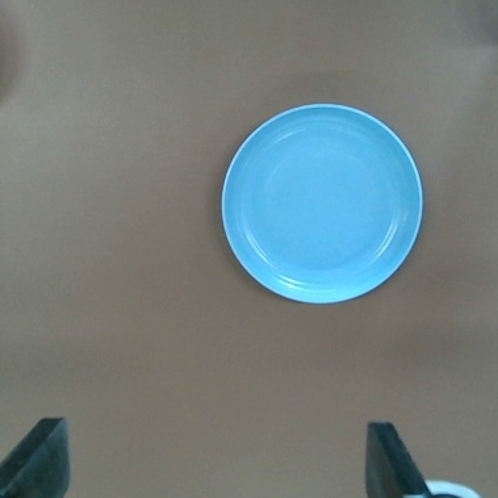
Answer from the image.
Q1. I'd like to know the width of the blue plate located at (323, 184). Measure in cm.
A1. Close to 20.1cm.

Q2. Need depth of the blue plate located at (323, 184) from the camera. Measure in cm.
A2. Looks like 52.3cm.

